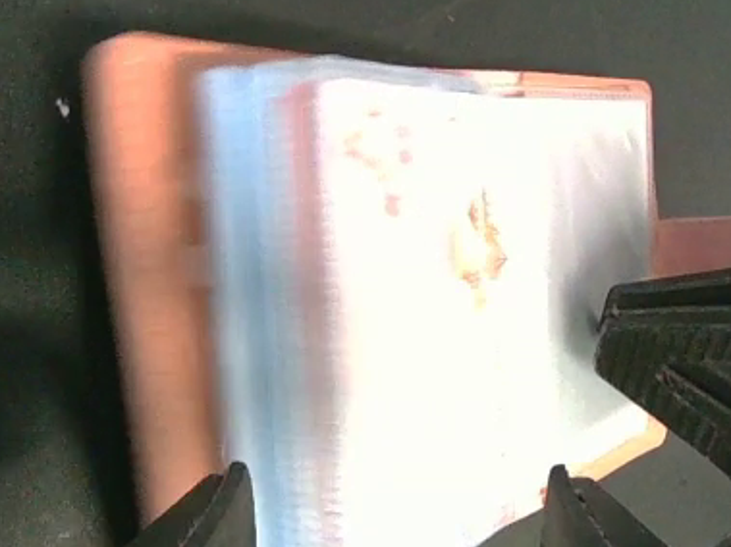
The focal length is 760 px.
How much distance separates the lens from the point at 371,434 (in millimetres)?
131

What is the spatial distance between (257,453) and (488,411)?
0.055m

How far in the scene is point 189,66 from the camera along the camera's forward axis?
0.116 m

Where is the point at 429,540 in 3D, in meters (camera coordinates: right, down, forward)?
(0.012, 0.050, 0.144)

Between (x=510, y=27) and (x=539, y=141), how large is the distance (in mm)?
32

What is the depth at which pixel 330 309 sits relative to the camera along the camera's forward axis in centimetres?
12.3

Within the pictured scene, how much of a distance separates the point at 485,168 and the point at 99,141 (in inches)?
2.95

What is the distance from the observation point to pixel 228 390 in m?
0.120

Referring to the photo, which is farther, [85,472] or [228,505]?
[85,472]

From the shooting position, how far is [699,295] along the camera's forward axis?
0.592ft

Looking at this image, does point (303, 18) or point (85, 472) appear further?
point (303, 18)

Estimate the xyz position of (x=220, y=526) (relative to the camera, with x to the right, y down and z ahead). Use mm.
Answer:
(-16, 29, 87)

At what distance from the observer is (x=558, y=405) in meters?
0.176

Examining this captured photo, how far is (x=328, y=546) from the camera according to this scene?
126mm

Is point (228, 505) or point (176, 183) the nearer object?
point (228, 505)

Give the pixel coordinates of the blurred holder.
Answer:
(145, 249)

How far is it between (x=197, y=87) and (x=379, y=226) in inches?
1.46

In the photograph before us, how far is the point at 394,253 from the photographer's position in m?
0.133
